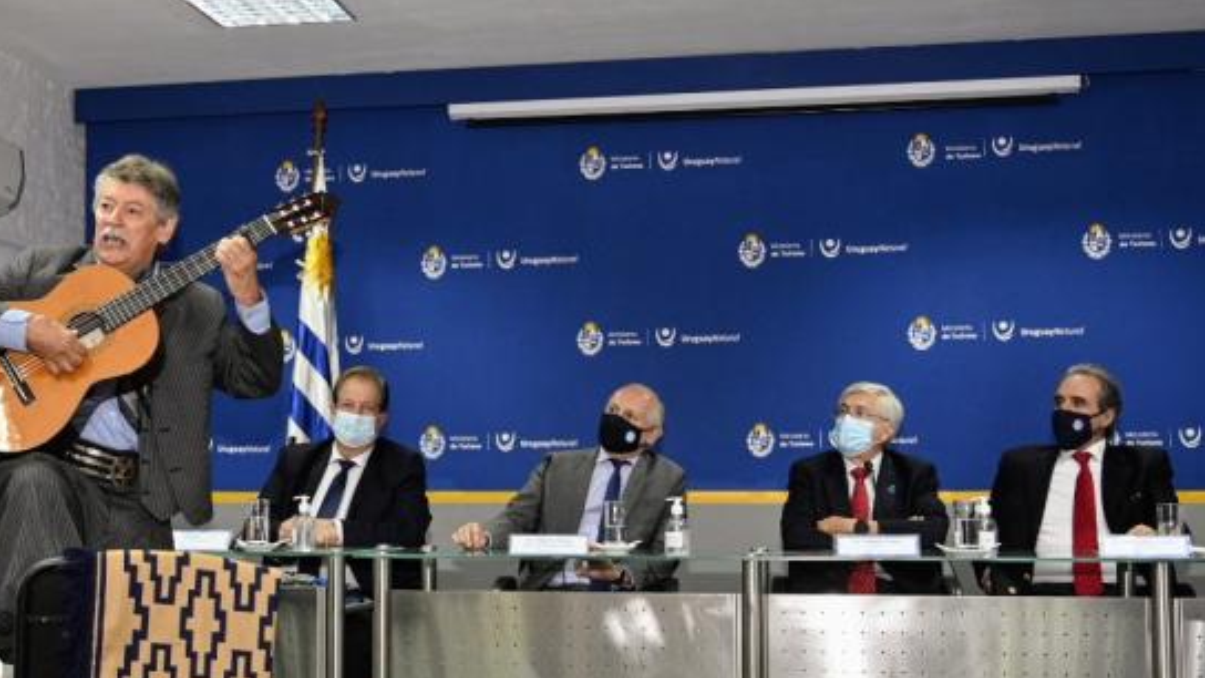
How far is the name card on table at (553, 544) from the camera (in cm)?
449.6
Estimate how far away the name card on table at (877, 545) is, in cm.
435.2
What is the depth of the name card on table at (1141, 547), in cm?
419.9
